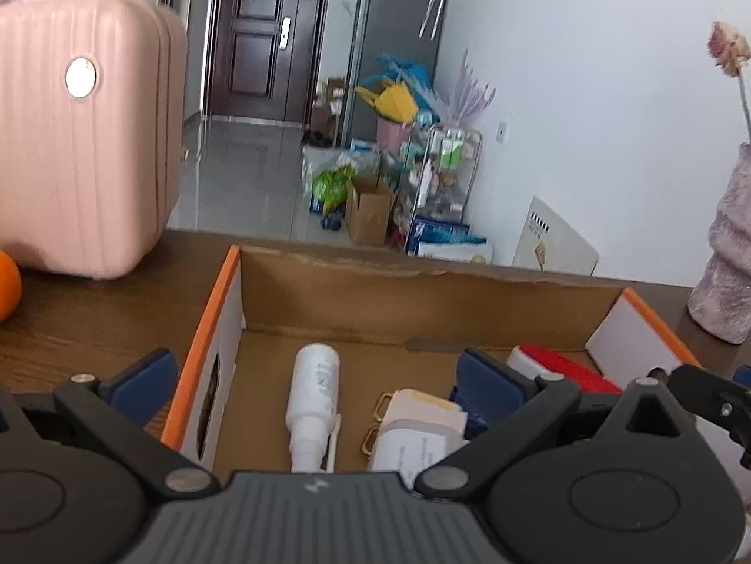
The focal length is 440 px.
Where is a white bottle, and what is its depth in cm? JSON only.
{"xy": [313, 395], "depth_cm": 23.5}
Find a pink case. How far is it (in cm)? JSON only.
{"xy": [74, 182], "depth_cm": 29.4}
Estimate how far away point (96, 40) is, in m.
0.25
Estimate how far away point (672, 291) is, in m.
0.48
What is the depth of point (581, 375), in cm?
24.1
